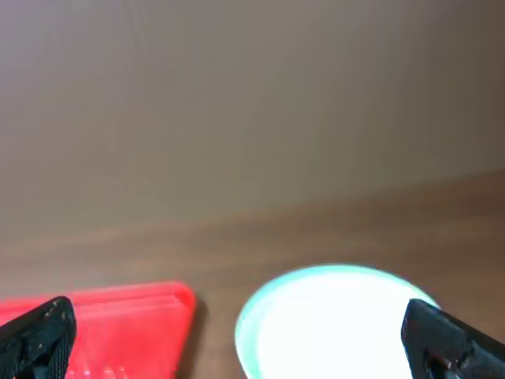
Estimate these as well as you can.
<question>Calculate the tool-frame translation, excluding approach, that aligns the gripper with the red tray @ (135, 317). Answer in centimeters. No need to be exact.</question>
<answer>You'd move 13cm left and 25cm down.</answer>
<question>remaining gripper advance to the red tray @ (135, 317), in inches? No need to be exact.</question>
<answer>About 10in along the axis.</answer>
